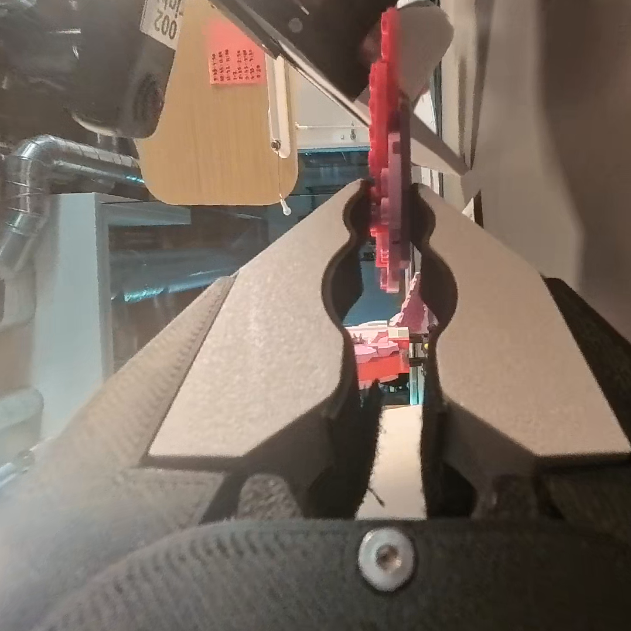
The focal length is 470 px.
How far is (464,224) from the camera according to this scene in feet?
0.350

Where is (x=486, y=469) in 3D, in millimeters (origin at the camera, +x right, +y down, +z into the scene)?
(26, 22, 71)

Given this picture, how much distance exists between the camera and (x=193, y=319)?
0.092m

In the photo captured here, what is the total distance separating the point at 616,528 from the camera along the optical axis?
0.056 m

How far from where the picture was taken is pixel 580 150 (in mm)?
95

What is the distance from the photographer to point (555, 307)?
83mm

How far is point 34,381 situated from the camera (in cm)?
328.9

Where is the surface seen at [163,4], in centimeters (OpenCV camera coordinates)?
(-6.8, -14.5, 21.0)

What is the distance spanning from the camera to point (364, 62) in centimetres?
18.2

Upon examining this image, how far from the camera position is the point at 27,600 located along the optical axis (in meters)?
0.062

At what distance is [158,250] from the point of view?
4.772 meters

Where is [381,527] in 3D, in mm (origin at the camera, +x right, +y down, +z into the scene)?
(8, 23, 57)
